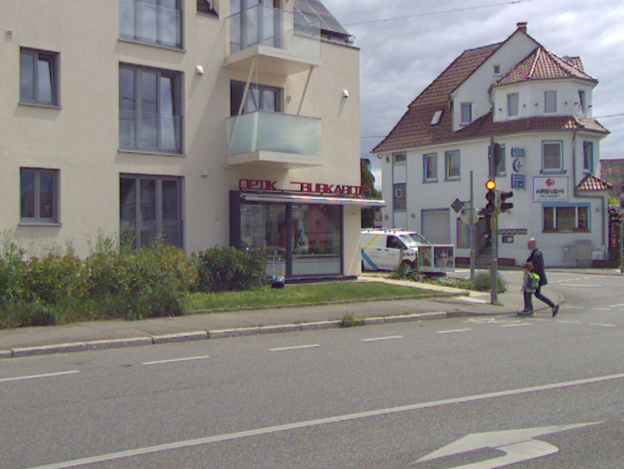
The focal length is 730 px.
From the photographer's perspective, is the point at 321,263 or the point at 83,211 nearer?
the point at 83,211

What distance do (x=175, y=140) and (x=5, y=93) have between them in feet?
16.2

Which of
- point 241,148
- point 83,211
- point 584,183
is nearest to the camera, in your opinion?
point 83,211

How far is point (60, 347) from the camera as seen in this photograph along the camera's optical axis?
10192 millimetres

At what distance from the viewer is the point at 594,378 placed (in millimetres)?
8483

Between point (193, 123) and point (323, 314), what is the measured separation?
800cm

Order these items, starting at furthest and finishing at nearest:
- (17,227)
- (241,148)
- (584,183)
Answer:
(584,183)
(241,148)
(17,227)

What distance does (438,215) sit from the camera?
47174mm

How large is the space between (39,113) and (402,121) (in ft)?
116

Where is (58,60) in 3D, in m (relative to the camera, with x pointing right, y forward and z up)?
(-6.19, 17.13, 4.09)

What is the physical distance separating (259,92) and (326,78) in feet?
9.03

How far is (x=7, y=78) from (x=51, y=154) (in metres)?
1.98

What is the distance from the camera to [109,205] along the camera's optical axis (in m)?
18.1

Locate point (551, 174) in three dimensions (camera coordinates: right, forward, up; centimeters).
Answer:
(1316, 4258, 319)

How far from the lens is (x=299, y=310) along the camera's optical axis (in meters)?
14.5

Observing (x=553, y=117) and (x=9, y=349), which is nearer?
(x=9, y=349)

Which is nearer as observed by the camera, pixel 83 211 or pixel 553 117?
pixel 83 211

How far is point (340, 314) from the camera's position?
14242 millimetres

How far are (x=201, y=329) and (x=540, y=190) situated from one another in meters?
34.2

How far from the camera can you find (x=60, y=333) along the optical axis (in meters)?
10.6

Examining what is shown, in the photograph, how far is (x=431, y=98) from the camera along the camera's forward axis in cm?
4887

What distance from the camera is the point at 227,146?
20.4 meters

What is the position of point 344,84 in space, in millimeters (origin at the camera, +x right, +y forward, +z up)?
(996, 23994, 4680)
